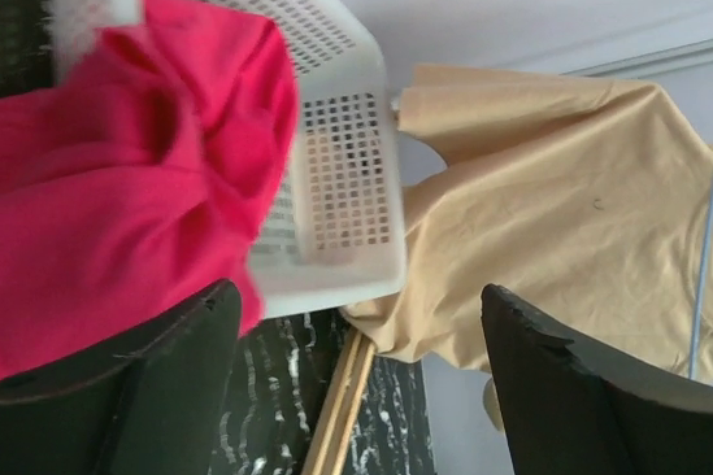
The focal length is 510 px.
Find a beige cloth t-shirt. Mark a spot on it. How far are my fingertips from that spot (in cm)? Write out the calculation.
Where the fingertips would meet: pixel (363, 295), depth ~ 14.9 cm
Beige cloth t-shirt: pixel (568, 201), depth ~ 51.8 cm
Forward = object depth - fingertip depth = 51.8 - 14.9 = 36.9 cm
Right of the fingertips ~ 20.6 cm
Down from the fingertips ~ -4.8 cm
Distance = sqrt(forward**2 + right**2 + down**2) = sqrt(36.9**2 + 20.6**2 + (-4.8)**2) = 42.5 cm
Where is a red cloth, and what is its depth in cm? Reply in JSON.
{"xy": [114, 191], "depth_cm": 20.3}
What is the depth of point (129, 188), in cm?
20.5
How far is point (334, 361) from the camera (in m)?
0.58
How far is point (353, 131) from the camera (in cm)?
54.1
